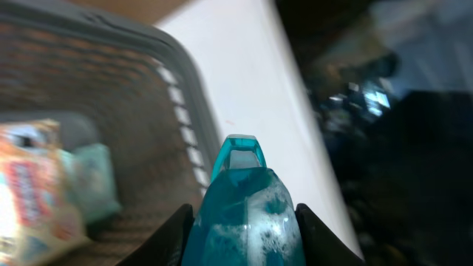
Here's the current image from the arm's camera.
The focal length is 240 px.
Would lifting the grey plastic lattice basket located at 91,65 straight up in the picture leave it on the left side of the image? Yes.
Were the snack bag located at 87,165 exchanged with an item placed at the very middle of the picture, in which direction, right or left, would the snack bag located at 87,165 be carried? Right.
